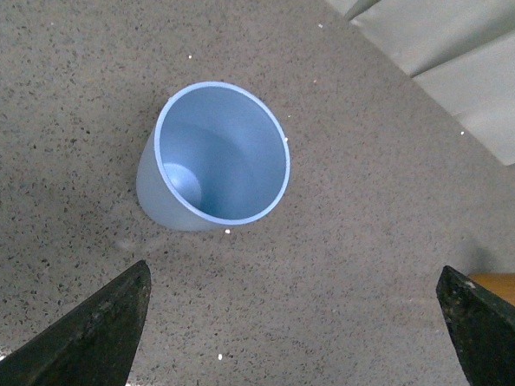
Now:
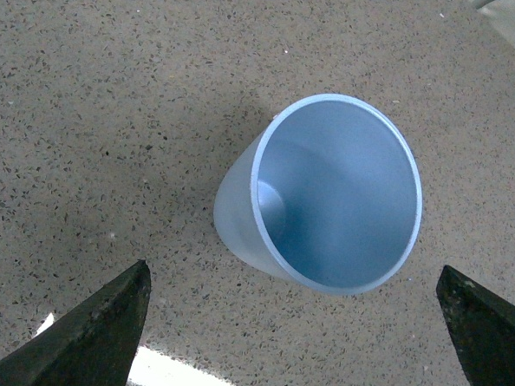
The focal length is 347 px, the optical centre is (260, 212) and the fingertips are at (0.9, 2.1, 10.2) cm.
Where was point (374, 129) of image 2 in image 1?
[250, 108]
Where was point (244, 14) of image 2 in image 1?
[149, 26]
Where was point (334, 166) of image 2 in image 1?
[230, 144]
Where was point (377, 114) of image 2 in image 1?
[249, 95]
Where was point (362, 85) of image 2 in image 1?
[258, 83]
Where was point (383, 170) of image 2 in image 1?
[262, 143]
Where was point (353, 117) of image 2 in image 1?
[232, 102]
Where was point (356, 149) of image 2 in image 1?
[241, 127]
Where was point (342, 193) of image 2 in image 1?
[238, 165]
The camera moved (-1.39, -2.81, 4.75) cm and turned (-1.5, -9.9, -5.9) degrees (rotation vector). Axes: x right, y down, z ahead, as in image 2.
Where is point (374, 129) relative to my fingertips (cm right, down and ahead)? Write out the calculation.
Match in image 1: (250, 108)
Lens distortion: small
With the camera's turn undone = (250, 108) rotated by (1.5, 9.9, 5.9) degrees = (322, 99)
Disparity in x = 322 - 374 = -52 px
Pixels from centre = 322 - 260 = 62 px
Depth = (focal length · move right - pixels from centre · move ahead) / disparity = (347 · (-1.39) - 62 · 4.75) / (-52) = (-482.33 - 294.5) / (-52) = -776.83 / (-52) = 14.9 cm
Right of the camera = (x - centre x) · depth / focal length = (374 - 260) · 14.9 / 347 = 4.9 cm
Down from the camera = (y - centre y) · depth / focal length = (129 - 212) · 14.9 / 347 = -3.6 cm
From the fingertips = (right, down, depth) - fingertips = (4.9, -3.6, 14.9) - (0.9, 2.1, 10.2) = (4.0, -5.7, 4.7) cm
If I closed now, would that point be between the fingertips? no
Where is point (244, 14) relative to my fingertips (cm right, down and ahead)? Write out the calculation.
Match in image 1: (149, 26)
Lens distortion: small
With the camera's turn undone = (149, 26) rotated by (1.5, 9.9, 5.9) degrees = (230, 14)
Disparity in x = 230 - 244 = -14 px
Pixels from centre = 230 - 260 = -30 px
Depth = (focal length · move right - pixels from centre · move ahead) / disparity = (347 · (-1.39) - (-30) · 4.75) / (-14) = (-482.33 - (-142.5)) / (-14) = -339.83 / (-14) = 24.3 cm
Right of the camera ≈ -1.2 cm
Down from the camera ≈ -14.0 cm
From the fingertips = (right, down, depth) - fingertips = (-1.2, -14.0, 24.3) - (0.9, 2.1, 10.2) = (-2.1, -16.1, 14.1) cm
If I closed now, would that point be between the fingertips? no
